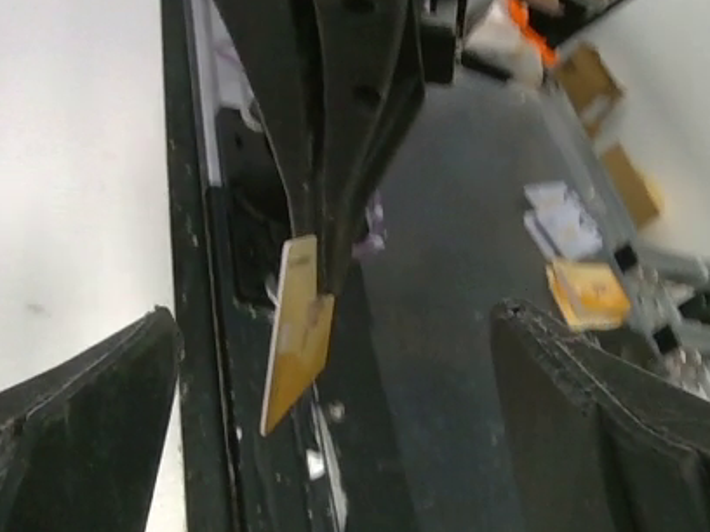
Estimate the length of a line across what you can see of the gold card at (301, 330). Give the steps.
True size ≈ 5.4 cm
Edges: (291, 407), (314, 235)
Size in the image = √((314 - 291)² + (407 - 235)²) = 174 px
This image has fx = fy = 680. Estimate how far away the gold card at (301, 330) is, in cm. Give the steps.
Depth = focal length · true size / size in the image = 680 · 5.4 / 174 = 21.1 cm
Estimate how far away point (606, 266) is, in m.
0.79
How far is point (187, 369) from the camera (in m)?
0.44
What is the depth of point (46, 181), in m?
0.46
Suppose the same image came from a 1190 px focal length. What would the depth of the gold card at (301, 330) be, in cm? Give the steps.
Depth = focal length · true size / size in the image = 1190 · 5.4 / 174 = 36.9 cm
